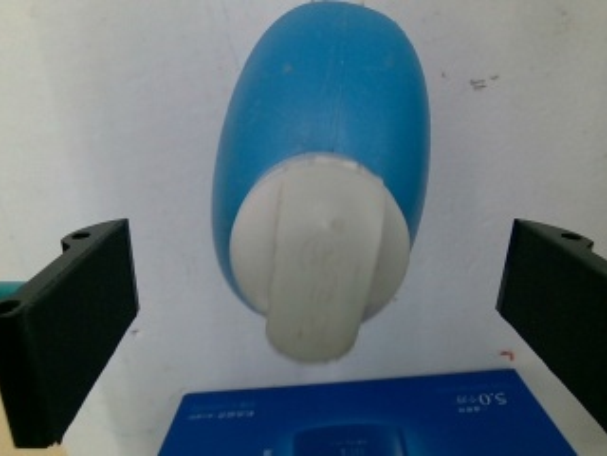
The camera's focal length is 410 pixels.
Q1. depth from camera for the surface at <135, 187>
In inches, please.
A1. 10.4

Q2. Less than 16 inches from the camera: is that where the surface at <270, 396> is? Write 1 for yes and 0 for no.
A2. 1

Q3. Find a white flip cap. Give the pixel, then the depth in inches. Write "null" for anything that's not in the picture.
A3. <317, 265>, 2.6 inches

